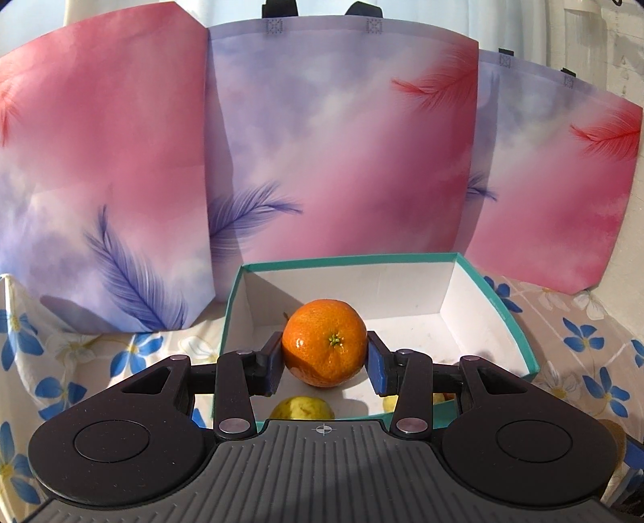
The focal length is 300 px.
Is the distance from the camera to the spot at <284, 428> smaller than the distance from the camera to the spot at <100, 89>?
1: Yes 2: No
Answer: 1: Yes
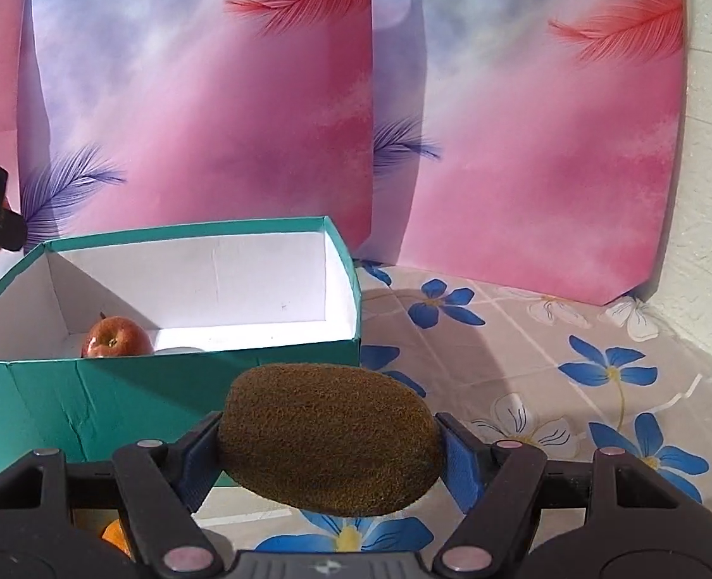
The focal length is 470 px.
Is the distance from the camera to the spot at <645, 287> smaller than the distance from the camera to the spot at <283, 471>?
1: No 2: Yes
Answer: 1: No
